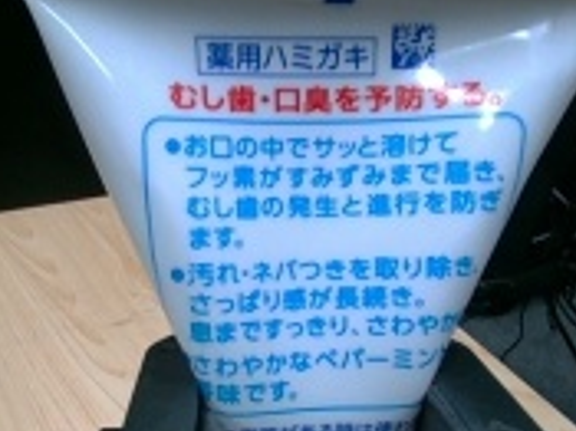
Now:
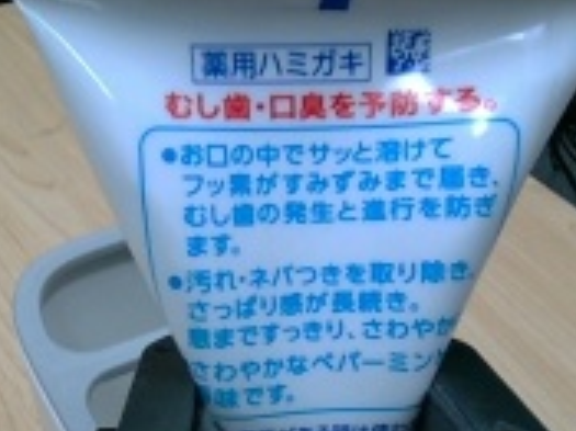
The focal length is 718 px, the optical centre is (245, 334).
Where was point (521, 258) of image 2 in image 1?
out of view
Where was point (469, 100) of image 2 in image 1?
moved
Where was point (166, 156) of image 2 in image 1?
moved
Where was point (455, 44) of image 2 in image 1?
moved
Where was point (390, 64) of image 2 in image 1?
moved
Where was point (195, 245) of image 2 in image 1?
moved
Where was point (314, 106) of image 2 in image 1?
moved
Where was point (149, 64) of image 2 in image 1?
moved
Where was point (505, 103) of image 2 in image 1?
moved
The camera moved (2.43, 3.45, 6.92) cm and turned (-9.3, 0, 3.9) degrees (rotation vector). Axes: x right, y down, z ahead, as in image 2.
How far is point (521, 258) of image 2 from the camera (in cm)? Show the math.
In image 1: out of view, so can't triangulate
Depth by eye ~ 36.0 cm
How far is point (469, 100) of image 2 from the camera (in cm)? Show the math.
In image 1: it moved, so can't triangulate
Depth by eye ~ 7.3 cm
